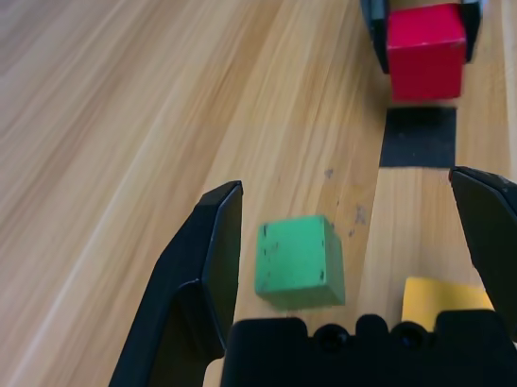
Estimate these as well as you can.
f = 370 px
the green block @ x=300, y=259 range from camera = 19.2 cm
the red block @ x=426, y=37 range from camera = 20.2 cm
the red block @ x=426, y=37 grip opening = 4.0 cm
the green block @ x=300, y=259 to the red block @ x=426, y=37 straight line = 13.7 cm
